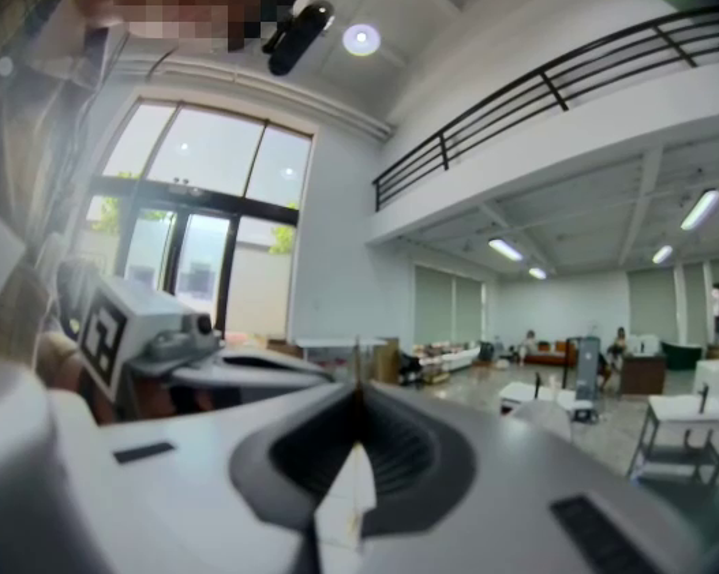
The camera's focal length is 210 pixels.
the spot at column 373, row 94 z-depth (m): 3.50
spatial distance the spot at column 532, row 307 to the spot at column 379, row 325 (m): 4.67
lens-to-spot at column 485, row 227 distance (m): 3.06
deeper of the spot at column 472, row 356 and the spot at column 358, row 198: spot at column 472, row 356
